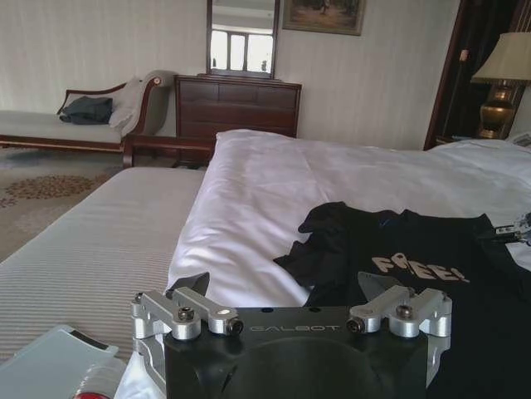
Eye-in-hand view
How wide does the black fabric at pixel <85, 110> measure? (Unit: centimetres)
26.9 cm
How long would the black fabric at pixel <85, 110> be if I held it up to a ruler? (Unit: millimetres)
423 mm
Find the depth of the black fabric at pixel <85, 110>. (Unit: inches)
115.5 in
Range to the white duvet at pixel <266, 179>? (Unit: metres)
0.997 m
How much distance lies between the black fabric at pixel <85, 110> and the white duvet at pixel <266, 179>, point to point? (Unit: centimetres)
265.2 cm
